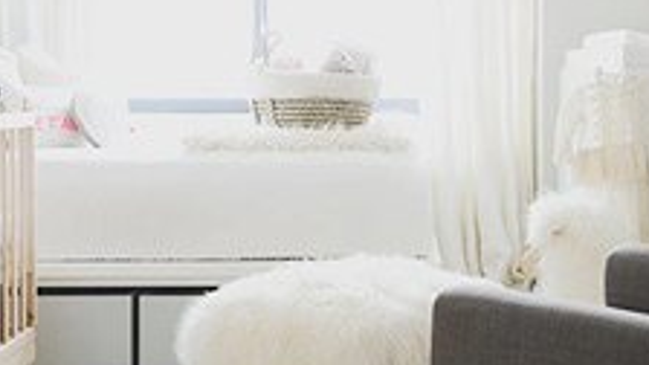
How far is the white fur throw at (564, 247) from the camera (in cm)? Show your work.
Opposite edges: (591, 188), (559, 302)
Physical size ~ 27.8 cm
Apparent size = sqrt((591 - 559)**2 + (302 - 188)**2) = 118 px
Focal length ~ 1340 px
Depth = focal length * physical size / apparent size = 1340 * 27.8 / 118 = 315.7 cm
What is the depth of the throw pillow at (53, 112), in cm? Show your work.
Opposite edges: (57, 85), (57, 148)
Physical size ~ 20.3 cm
Apparent size = 148 - 85 = 63 px
Depth = focal length * physical size / apparent size = 1340 * 20.3 / 63 = 431.8 cm
